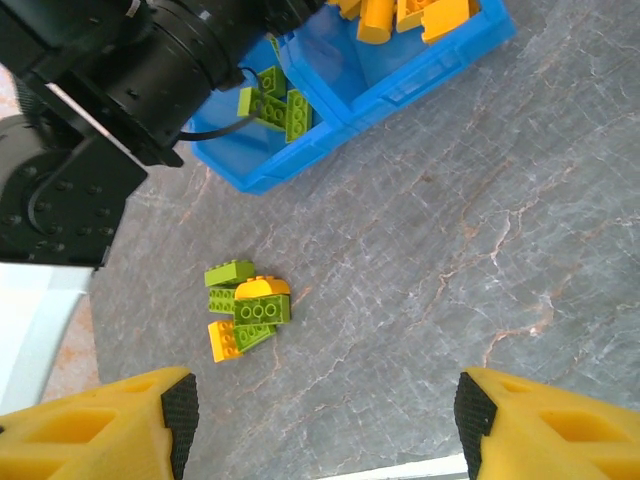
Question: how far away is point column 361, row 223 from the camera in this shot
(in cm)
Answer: 40.6 cm

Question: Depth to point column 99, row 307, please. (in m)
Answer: 0.779 m

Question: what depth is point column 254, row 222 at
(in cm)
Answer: 50.8 cm

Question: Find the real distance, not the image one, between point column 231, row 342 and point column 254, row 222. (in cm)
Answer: 15.5 cm

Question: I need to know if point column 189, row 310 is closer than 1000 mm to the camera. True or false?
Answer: True

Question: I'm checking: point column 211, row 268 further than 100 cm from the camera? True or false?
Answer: False

